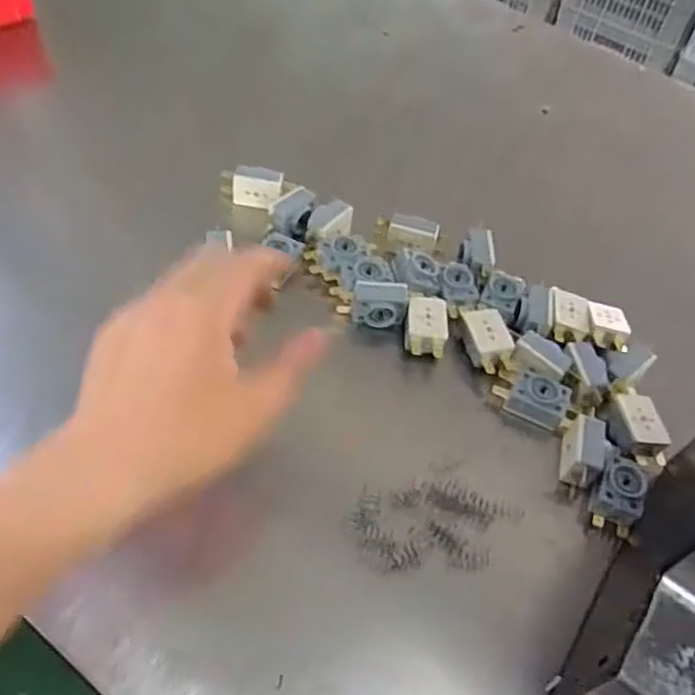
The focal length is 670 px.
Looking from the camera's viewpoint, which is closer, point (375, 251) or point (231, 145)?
point (375, 251)

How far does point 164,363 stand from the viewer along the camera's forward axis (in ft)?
0.99

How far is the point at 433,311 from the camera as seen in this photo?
469 mm

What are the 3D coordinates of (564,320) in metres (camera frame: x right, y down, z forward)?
(0.157, -0.020, 0.483)

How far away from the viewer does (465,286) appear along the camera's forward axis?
498mm

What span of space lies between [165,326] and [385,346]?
208 millimetres

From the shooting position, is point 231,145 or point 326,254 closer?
point 326,254

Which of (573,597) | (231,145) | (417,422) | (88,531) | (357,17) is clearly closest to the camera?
(88,531)

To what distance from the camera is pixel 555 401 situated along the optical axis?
0.44 m

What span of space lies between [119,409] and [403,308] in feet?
0.76

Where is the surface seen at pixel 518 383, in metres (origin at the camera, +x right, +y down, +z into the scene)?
(0.114, 0.024, 0.444)

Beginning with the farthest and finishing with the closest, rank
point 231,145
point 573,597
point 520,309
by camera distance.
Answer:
point 231,145 > point 520,309 > point 573,597

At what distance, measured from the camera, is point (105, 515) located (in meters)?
0.29

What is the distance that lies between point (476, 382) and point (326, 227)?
16.3 cm

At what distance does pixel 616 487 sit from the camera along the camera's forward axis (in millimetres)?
403

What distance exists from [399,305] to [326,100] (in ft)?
1.60

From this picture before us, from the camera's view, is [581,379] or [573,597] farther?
[581,379]

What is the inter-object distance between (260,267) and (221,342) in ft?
0.15

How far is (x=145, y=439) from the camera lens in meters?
0.30

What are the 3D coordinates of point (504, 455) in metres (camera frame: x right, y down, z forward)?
(0.100, 0.069, 0.425)

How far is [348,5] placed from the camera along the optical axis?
2.638 ft

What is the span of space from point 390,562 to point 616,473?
152 millimetres

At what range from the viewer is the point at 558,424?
446mm
